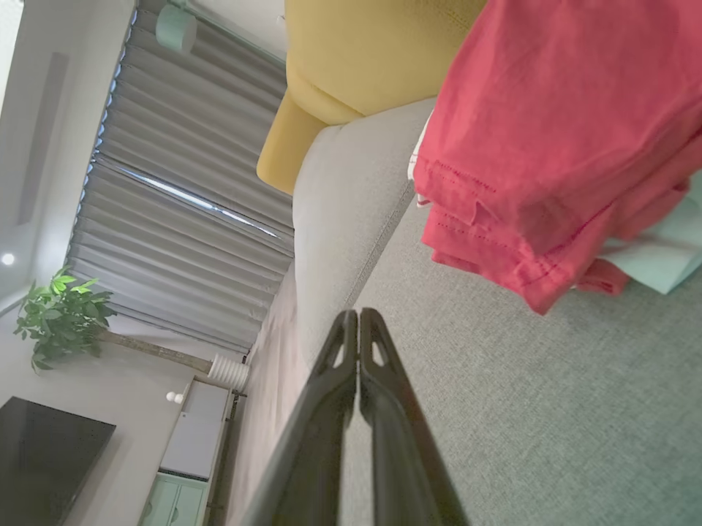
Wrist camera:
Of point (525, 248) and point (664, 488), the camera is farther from point (525, 248).
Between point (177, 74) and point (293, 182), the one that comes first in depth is point (293, 182).
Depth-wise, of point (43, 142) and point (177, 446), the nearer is point (177, 446).
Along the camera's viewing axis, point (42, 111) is 2.86 metres out.
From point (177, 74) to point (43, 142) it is 1.25 metres.
